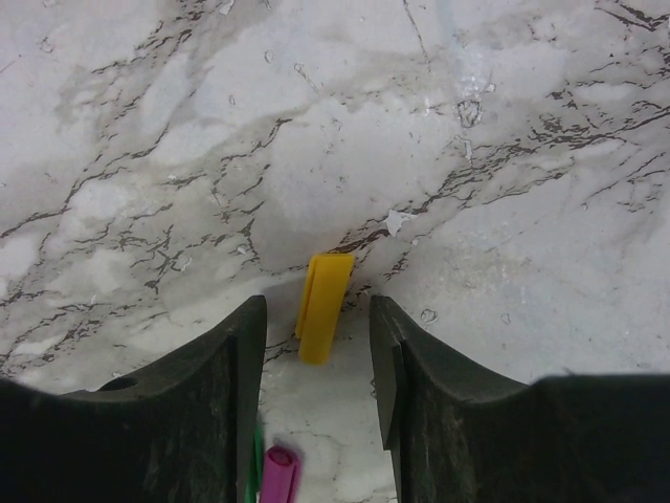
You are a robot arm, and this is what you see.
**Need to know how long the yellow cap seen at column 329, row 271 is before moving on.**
41 millimeters

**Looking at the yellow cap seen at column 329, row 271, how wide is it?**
14 millimeters

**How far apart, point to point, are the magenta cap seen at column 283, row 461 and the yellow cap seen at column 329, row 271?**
78 millimeters

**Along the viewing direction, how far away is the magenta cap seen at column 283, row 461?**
159 millimeters

